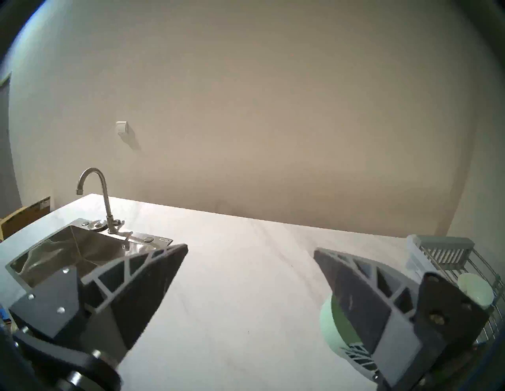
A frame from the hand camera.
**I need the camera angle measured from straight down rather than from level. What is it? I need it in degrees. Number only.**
69

